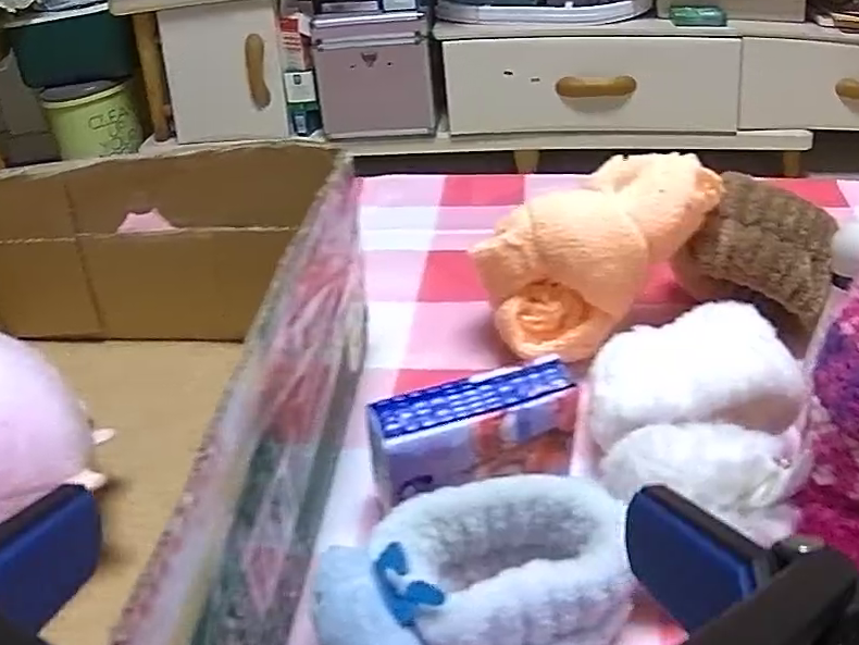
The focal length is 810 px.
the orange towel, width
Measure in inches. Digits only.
2.1
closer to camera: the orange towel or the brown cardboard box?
orange towel
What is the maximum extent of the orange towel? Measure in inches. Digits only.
4.2
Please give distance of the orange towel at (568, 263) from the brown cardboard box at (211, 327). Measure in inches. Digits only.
6.6
